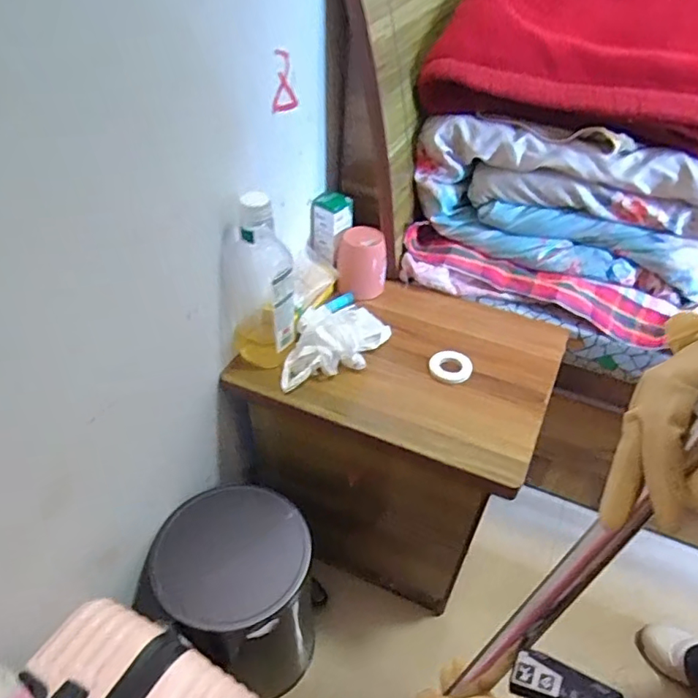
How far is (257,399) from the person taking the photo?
78.5 centimetres

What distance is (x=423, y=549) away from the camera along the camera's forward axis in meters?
0.889

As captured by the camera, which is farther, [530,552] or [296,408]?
[530,552]

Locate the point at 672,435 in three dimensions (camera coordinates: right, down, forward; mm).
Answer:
(200, 55, 336)

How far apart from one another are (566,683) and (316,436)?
49.4 cm

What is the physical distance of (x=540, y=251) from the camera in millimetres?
956

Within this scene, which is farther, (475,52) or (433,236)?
(433,236)

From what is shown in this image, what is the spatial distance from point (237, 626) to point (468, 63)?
33.22 inches

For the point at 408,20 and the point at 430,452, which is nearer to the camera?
the point at 430,452

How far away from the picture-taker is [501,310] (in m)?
0.941

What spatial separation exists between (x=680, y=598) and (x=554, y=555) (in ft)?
0.767

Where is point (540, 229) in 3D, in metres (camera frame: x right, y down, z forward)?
(0.319, -0.193, 0.944)

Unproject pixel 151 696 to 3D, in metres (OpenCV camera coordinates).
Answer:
(-0.196, 0.345, 0.508)

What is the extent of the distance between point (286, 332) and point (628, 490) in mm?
537

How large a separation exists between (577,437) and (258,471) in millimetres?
652

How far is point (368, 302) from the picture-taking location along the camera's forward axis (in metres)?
0.940

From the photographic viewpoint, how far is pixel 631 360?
2.923 feet

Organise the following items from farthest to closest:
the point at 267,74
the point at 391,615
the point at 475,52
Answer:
the point at 391,615 > the point at 475,52 > the point at 267,74

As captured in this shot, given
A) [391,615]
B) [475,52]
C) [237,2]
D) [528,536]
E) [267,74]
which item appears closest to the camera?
[237,2]

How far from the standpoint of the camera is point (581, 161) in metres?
0.851

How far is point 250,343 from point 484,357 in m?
0.356

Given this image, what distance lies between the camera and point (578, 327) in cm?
90.7

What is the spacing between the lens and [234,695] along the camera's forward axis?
524 millimetres
